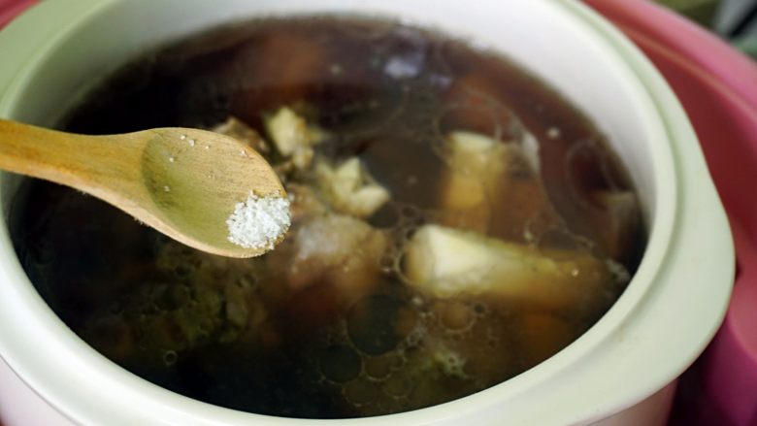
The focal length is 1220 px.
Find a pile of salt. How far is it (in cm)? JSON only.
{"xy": [259, 221], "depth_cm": 30.3}
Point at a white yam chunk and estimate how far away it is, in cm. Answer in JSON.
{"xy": [497, 268], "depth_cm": 35.2}
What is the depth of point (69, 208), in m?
0.35
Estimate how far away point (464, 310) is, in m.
0.34
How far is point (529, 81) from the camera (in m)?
0.40
